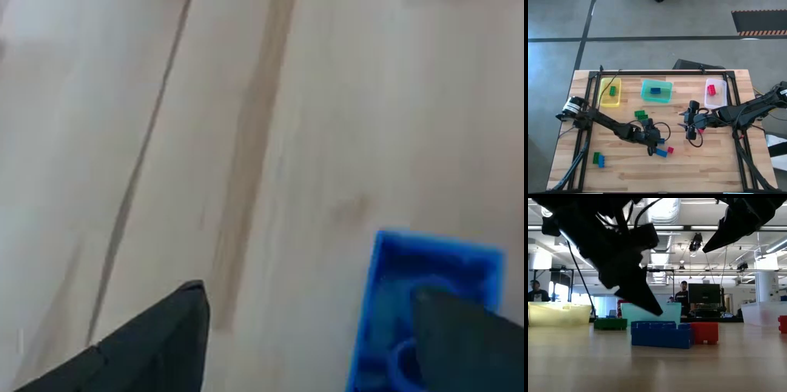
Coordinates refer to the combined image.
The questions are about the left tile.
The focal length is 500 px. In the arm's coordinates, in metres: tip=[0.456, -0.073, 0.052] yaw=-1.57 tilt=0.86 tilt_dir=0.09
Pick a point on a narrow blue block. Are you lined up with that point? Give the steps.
Narrow blue block: at (409, 382)
Where the gripper would land, going straight down: (316, 348)
Gap right in the picture ≈ 0.022 m
Gap up in the picture ≈ -0.014 m
Picture right, in the arm's axes = (cos(yaw), sin(yaw)) = (cos(-1.57), sin(-1.57)) = (0.001, -1.000)
Picture up, in the arm's axes = (-sin(yaw), cos(yaw)) = (1.000, 0.001)
Move = gap right · picture right + gap up · picture up = 0.022 · (0.001, -1.000) + (-0.014) · (1.000, 0.001) = (-0.014, -0.022) m
Goal = tip + move = (0.456, -0.073) + (-0.014, -0.022) = (0.442, -0.095) m
Length of the move = √((-0.014)² + (-0.022)²) = 0.026 m
Lined up (within 0.02 m)? 0.026 ≥ 0.02, so no
